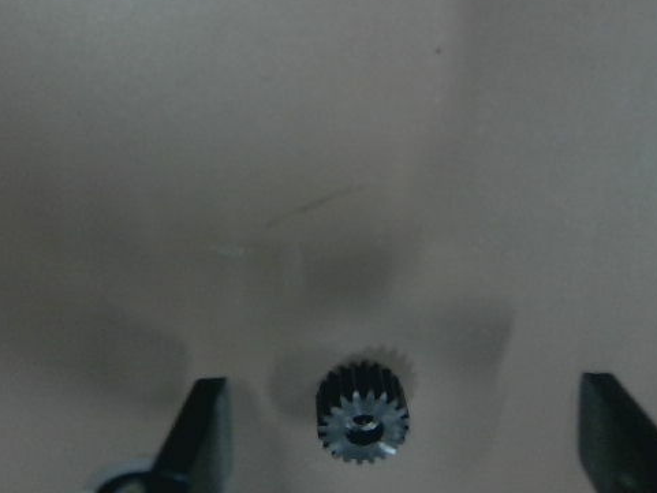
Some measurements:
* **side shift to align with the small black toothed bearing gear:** Left: 10 mm
